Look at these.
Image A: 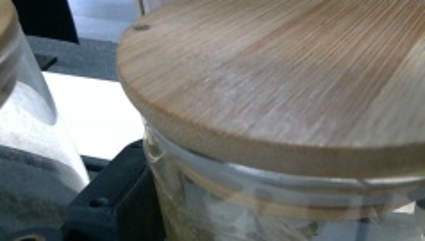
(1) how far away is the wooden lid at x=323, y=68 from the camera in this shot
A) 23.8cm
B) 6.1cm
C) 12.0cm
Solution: B
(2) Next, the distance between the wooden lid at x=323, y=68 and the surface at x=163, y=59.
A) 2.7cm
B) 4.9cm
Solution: A
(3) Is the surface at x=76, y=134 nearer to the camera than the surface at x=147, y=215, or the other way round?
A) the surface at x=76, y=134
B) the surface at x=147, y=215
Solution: B
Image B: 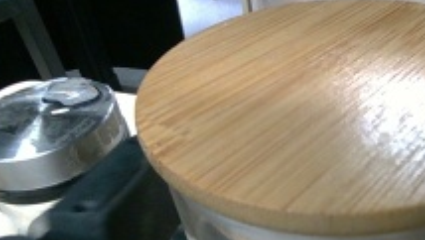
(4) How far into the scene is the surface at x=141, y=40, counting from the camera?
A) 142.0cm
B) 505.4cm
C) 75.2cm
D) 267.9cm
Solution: A
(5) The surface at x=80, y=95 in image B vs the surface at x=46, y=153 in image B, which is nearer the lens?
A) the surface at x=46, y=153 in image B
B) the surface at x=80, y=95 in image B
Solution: A
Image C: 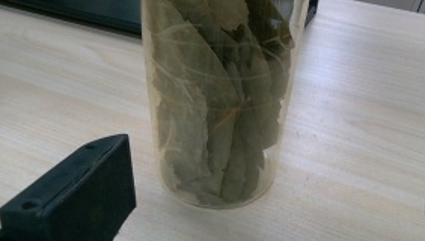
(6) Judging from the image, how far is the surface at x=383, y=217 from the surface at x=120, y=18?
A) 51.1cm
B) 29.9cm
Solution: B
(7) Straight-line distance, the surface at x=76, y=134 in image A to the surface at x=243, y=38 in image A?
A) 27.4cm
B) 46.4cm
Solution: A
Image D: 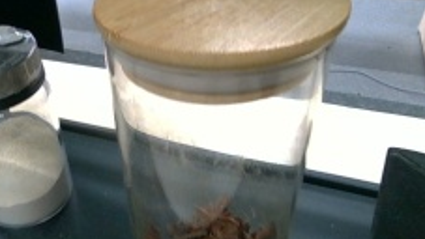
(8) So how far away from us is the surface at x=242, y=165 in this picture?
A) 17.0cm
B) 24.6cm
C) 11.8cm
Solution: C
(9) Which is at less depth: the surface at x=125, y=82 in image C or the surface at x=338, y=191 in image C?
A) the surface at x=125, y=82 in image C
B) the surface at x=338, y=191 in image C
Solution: B
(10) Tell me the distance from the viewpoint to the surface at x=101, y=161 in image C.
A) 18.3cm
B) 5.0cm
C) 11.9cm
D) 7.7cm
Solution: D
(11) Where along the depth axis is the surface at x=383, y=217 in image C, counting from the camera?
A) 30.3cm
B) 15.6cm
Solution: B
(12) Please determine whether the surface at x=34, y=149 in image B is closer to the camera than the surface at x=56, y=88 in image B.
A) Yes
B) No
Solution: A
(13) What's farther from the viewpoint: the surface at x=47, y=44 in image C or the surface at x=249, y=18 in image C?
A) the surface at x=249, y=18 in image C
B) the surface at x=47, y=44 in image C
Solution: B
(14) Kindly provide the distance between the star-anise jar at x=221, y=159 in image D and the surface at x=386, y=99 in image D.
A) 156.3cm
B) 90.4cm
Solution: A
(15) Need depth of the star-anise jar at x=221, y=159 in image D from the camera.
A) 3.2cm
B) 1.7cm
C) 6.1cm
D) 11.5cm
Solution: D
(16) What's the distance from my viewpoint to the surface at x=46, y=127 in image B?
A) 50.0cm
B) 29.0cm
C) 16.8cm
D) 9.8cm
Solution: C
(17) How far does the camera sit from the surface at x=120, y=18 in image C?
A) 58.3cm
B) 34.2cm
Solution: B
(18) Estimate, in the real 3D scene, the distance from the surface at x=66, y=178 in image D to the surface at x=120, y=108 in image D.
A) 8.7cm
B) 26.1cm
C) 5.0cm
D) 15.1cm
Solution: D
